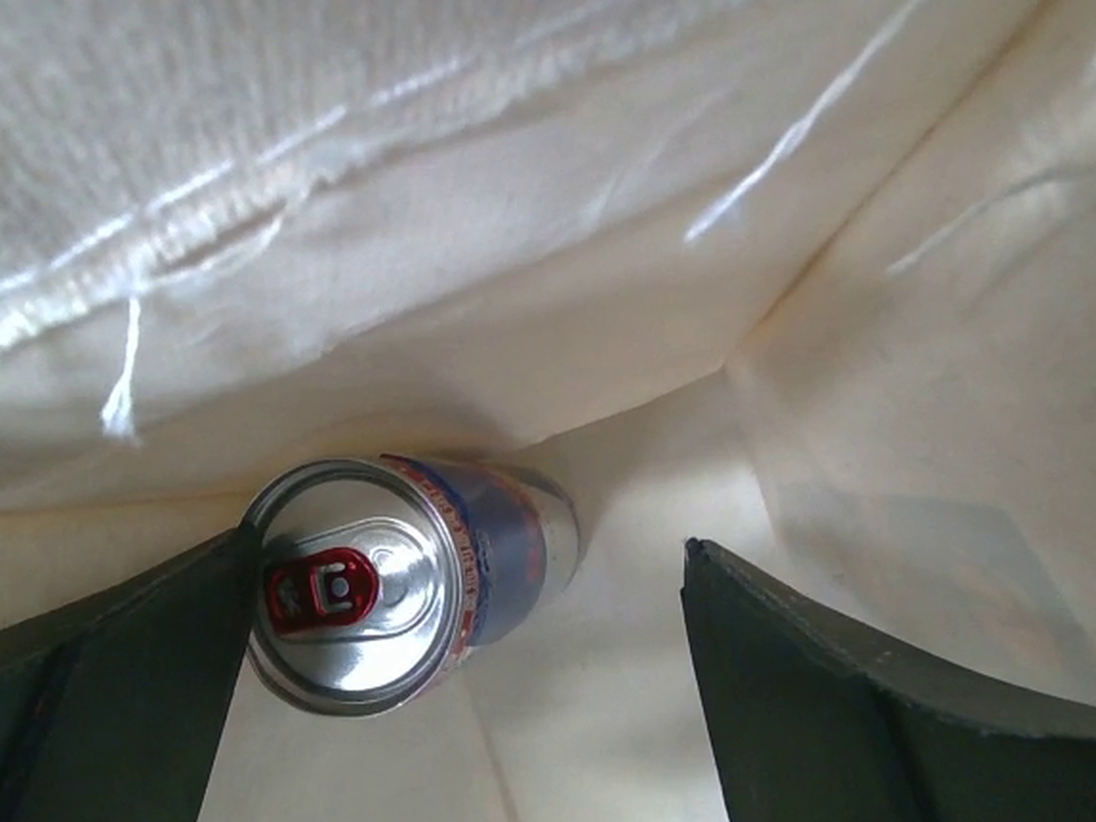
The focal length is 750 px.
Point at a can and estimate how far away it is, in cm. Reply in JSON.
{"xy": [401, 563], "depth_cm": 12.4}
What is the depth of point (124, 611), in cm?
9.9
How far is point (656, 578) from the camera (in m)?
0.257
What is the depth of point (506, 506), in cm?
15.1
